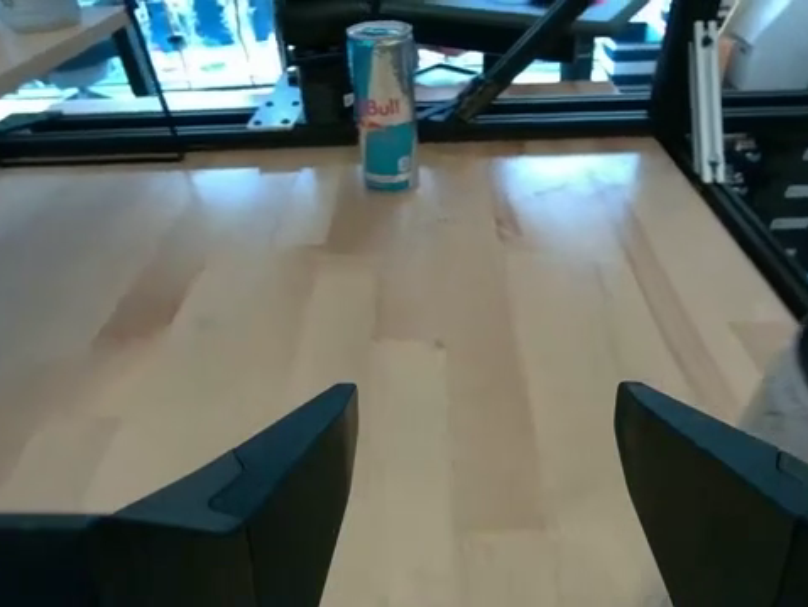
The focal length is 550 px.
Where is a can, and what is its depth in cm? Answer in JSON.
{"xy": [381, 43], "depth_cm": 41.7}
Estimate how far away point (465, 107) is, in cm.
56.5
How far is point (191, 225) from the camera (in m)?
0.470
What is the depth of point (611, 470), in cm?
27.7
